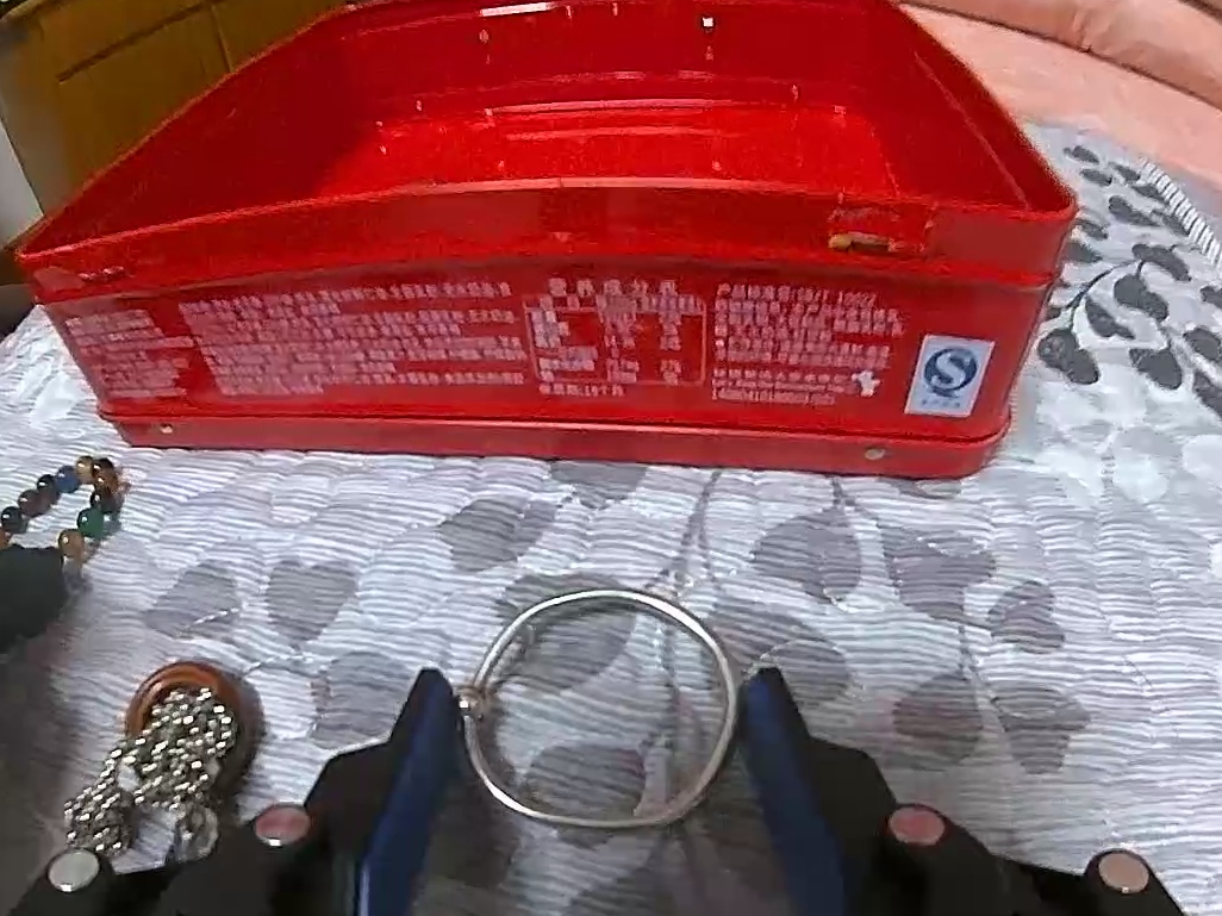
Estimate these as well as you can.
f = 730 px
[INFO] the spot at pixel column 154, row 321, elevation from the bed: 45 mm
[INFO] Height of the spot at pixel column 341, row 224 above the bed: 63 mm
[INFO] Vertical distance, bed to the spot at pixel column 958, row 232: 62 mm
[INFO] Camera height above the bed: 121 mm
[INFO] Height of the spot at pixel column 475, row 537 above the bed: 0 mm
